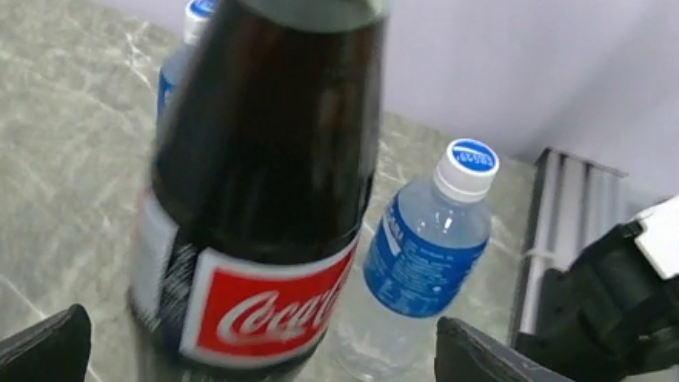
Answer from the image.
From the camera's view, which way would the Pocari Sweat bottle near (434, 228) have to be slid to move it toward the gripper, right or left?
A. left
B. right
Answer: A. left
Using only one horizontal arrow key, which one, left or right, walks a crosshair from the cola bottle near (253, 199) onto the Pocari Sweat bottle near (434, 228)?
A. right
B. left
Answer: A. right
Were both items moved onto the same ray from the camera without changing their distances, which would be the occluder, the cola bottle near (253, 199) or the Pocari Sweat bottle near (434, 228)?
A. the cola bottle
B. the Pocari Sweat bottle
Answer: A. the cola bottle
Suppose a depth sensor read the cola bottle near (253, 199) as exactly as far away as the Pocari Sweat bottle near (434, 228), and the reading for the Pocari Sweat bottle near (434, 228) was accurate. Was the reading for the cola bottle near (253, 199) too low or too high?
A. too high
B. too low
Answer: A. too high
